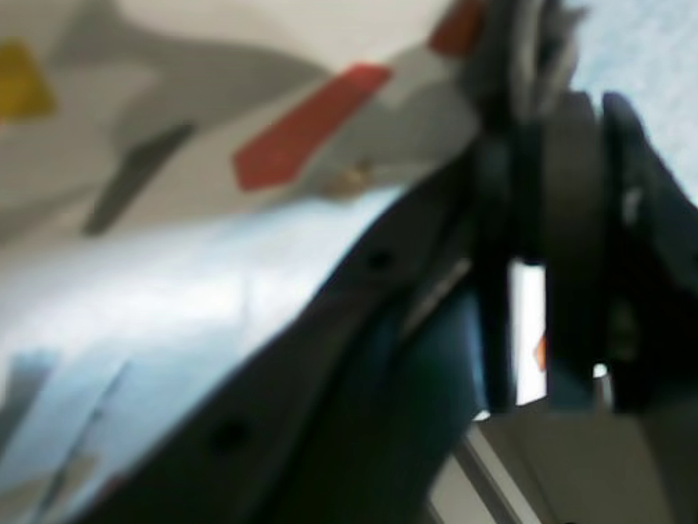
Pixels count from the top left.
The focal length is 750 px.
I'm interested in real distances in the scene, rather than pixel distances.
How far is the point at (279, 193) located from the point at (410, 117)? 0.8 in
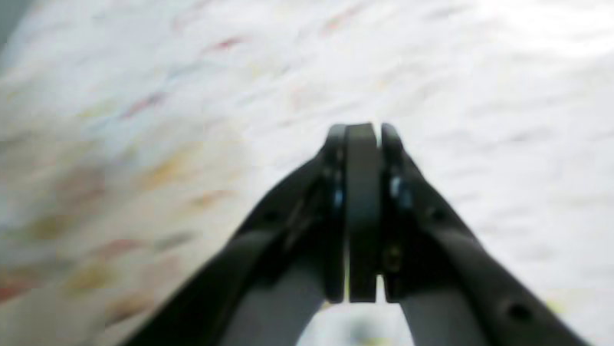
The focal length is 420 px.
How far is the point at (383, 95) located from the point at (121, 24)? 6.5 in
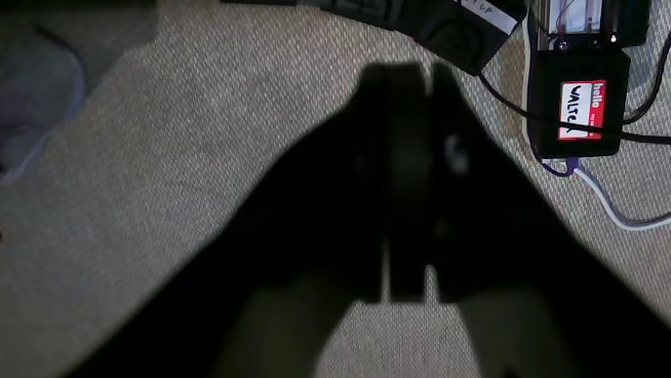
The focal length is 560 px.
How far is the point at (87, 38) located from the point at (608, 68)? 26.3 in
